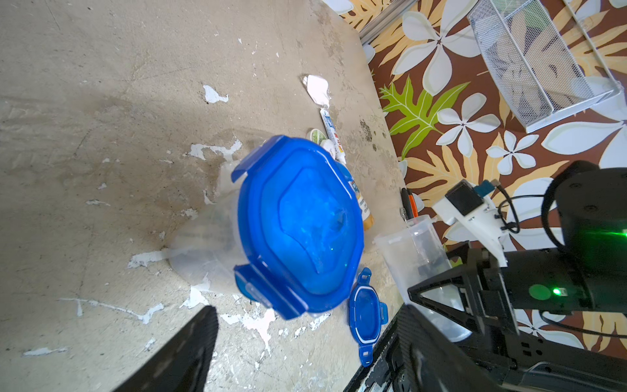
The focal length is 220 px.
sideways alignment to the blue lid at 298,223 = 0.7 centimetres left.
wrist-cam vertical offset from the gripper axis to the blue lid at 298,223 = 3.0 centimetres up.
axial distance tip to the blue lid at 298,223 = 2.4 centimetres.
